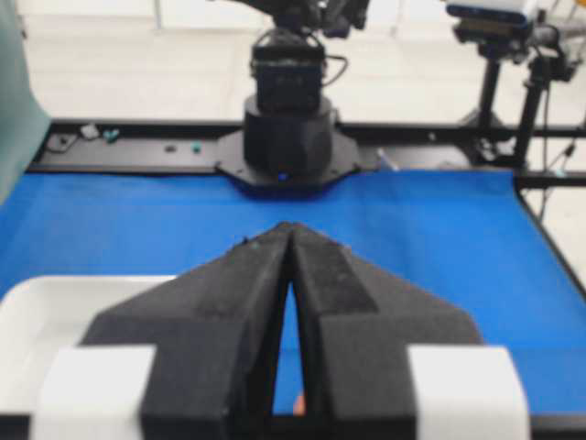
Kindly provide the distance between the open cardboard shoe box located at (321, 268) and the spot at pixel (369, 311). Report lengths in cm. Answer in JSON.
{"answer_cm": null}
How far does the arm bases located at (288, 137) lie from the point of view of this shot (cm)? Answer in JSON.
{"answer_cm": 74.9}
